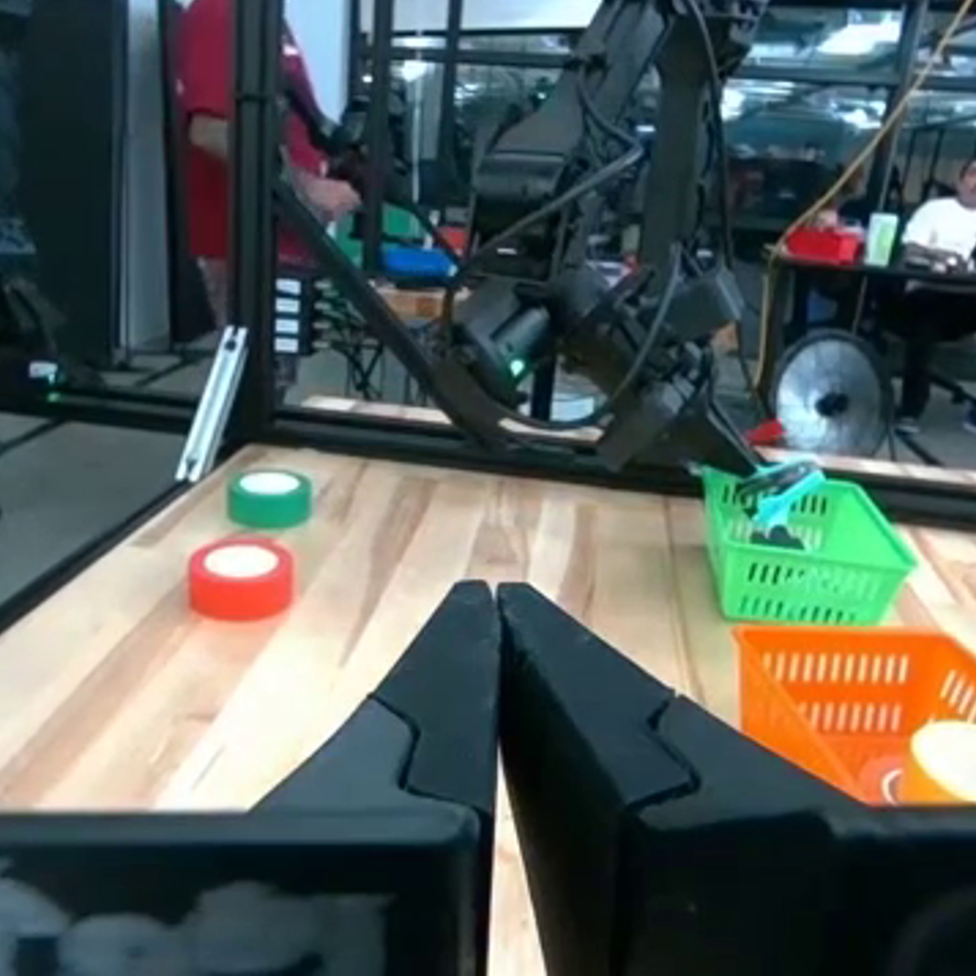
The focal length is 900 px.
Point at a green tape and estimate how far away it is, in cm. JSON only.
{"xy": [263, 493], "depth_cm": 63.7}
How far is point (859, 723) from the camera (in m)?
0.433
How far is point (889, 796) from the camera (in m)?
0.363
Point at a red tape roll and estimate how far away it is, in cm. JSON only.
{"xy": [241, 567], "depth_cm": 52.8}
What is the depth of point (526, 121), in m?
0.566
